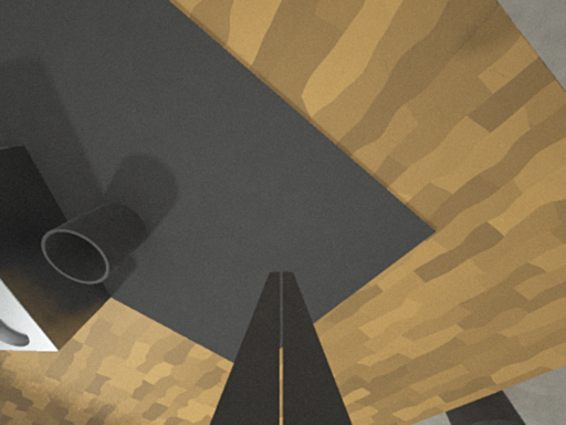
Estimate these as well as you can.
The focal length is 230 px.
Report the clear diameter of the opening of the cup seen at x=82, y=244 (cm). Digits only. 5
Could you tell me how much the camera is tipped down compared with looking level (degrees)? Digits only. 63
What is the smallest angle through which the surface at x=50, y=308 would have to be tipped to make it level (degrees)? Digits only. 90
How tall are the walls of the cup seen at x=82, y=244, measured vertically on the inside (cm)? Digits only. 5
